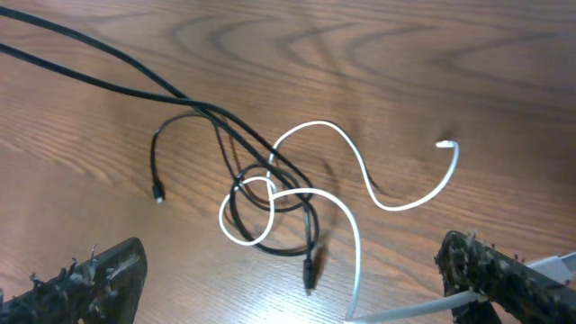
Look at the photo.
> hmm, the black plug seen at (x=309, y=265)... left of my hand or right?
right
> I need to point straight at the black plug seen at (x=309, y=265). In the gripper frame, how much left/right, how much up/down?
2.5 cm to the right, 16.3 cm down
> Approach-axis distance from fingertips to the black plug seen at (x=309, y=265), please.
16.8 cm
